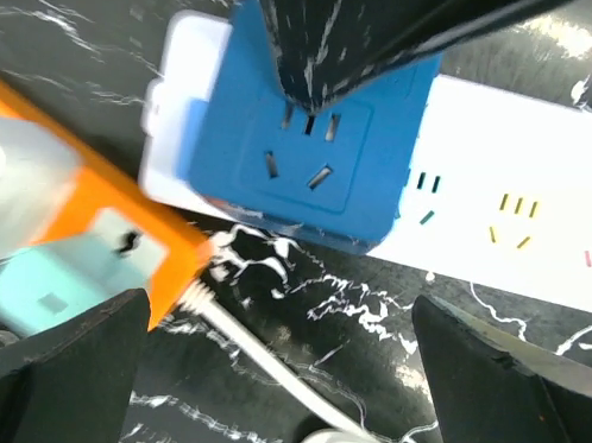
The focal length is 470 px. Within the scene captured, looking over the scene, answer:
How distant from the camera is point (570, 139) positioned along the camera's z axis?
192mm

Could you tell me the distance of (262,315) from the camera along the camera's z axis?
0.232m

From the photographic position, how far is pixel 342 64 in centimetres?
10.7

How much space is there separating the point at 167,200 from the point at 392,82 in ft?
0.367

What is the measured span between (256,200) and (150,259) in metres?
0.093

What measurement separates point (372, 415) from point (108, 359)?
0.164m

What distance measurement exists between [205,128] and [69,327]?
0.061 m

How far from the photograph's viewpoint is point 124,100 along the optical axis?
22.3 cm

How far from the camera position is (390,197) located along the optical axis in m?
0.122

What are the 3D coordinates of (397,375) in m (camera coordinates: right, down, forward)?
(0.052, 0.079, 0.234)

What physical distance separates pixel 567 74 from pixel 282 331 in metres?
0.182

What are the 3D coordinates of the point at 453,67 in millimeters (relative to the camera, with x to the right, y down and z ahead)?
(73, -71, 218)

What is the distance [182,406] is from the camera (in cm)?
23.8

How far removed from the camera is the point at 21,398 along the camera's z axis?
7.6 cm

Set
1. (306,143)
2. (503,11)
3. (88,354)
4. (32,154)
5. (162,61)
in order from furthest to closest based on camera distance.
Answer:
(162,61)
(32,154)
(306,143)
(88,354)
(503,11)

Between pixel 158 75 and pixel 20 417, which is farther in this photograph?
pixel 158 75

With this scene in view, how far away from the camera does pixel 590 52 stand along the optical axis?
0.216 metres

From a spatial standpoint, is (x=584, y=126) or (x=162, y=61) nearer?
(x=584, y=126)

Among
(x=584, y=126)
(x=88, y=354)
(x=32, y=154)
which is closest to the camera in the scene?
(x=88, y=354)

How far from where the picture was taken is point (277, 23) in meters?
0.103

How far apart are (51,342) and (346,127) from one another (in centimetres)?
8.8

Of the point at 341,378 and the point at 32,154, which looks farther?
the point at 341,378

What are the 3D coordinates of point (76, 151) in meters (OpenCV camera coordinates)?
(-0.097, -0.031, 0.204)
